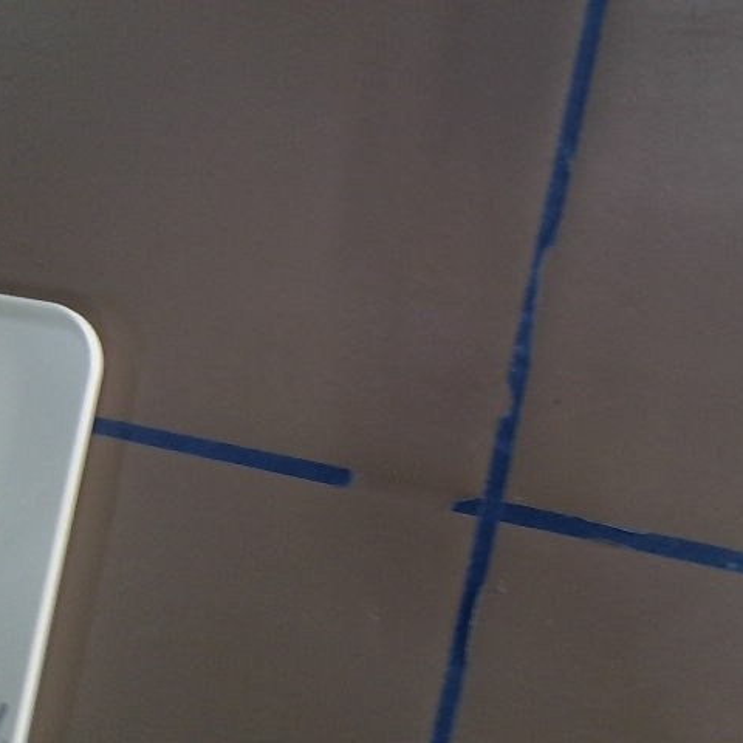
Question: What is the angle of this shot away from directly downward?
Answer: 16°

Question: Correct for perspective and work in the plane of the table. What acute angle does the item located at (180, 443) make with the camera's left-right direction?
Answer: 11°

